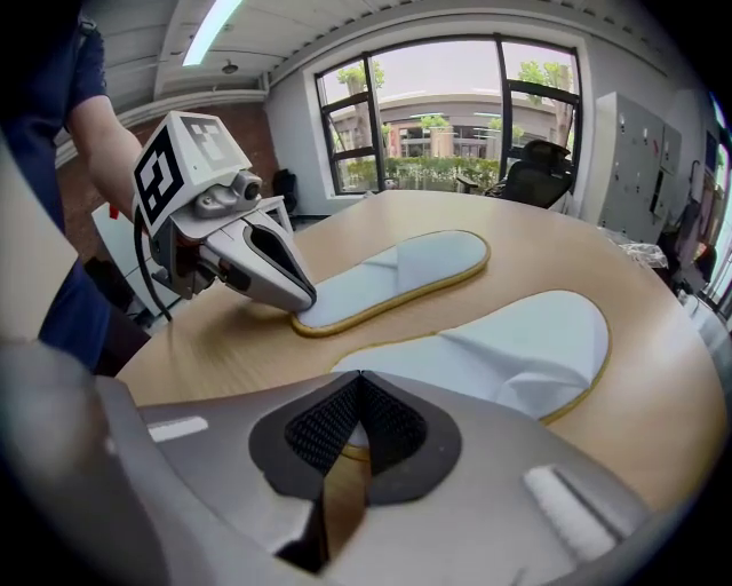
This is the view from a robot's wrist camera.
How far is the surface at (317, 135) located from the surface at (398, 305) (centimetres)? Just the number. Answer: 309
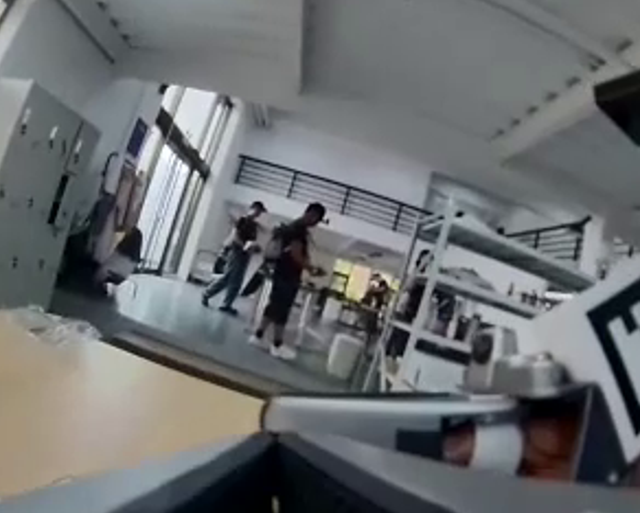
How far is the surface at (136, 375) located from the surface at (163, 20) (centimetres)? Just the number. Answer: 281
